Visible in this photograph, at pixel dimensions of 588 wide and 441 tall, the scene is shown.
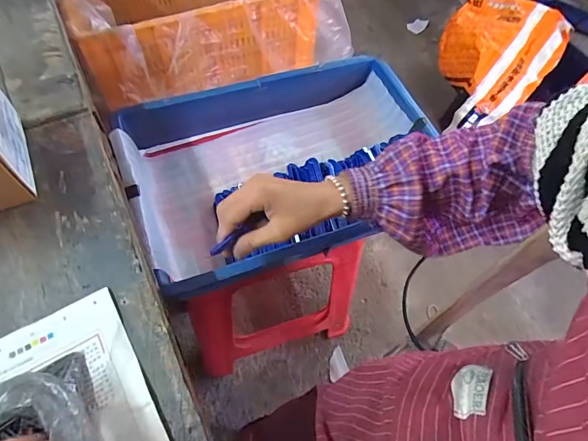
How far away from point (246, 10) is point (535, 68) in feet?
2.971

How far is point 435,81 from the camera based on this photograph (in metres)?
1.409

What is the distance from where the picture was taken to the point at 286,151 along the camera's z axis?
60.6 cm

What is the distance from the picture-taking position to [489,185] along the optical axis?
1.223 ft

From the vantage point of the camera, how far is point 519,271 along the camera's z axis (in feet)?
1.449

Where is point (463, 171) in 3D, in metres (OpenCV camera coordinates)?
(0.162, -0.047, 0.373)

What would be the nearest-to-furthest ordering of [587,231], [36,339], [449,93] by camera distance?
1. [587,231]
2. [36,339]
3. [449,93]

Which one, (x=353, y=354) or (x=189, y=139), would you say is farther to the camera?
(x=353, y=354)

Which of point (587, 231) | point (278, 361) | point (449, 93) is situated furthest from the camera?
point (449, 93)

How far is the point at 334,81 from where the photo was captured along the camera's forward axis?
623 mm

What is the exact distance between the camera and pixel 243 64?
2.660 ft

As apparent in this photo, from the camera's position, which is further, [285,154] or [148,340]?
[285,154]

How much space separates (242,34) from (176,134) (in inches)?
11.44

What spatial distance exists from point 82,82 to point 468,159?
0.426 metres

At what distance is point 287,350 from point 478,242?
58.1 cm

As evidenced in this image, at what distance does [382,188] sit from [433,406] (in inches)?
8.28

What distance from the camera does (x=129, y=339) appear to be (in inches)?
12.36

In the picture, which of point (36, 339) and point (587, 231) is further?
point (36, 339)

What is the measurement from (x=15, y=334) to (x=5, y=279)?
0.177 ft

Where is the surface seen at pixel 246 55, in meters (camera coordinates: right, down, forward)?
(-0.097, -0.335, 0.791)

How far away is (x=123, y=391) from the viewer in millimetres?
295

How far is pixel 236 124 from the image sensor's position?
0.611 m

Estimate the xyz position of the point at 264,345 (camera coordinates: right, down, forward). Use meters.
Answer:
(-0.060, 0.255, 0.793)
